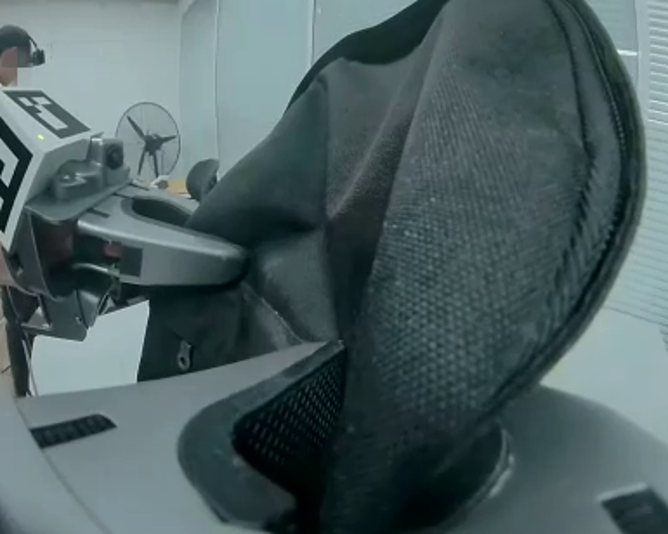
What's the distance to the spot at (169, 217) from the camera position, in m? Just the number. 0.178
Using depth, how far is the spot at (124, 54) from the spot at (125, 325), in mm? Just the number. 2878
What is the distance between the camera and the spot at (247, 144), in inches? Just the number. 54.3
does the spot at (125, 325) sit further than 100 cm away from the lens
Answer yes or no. no
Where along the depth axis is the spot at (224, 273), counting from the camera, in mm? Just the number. 159
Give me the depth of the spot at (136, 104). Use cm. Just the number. 183.8
